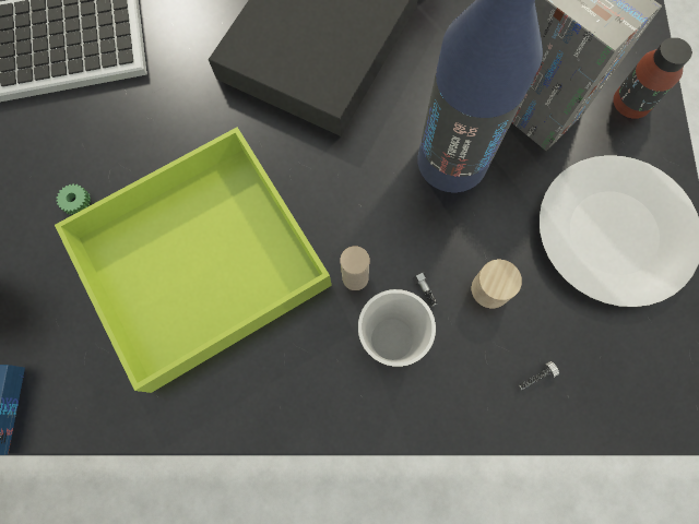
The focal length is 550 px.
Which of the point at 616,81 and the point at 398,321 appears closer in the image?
the point at 398,321

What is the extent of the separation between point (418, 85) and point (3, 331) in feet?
1.673

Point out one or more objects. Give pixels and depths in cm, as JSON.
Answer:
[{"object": "bolt", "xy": [548, 370], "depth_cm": 52.1}, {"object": "cylinder", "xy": [355, 268], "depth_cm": 49.5}, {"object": "bottle", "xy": [652, 78], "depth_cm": 54.4}]

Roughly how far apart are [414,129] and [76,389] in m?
0.439

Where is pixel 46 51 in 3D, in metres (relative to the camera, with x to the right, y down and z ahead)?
(-0.345, -0.239, 0.623)

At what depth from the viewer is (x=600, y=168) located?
57.4 cm

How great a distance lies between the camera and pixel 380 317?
1.732 ft

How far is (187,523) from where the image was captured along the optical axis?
129.9 centimetres

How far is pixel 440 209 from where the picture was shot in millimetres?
579

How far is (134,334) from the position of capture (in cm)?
54.5

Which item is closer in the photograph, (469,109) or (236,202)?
(469,109)

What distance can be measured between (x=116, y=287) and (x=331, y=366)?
0.768 feet

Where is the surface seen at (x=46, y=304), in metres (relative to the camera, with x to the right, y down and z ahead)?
(-0.309, 0.043, 0.558)

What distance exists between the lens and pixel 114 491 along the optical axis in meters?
1.322

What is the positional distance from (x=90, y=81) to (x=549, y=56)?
0.492 metres

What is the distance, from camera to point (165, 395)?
53.0 centimetres

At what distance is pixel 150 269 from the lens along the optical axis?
0.563m

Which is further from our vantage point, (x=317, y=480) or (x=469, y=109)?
(x=317, y=480)
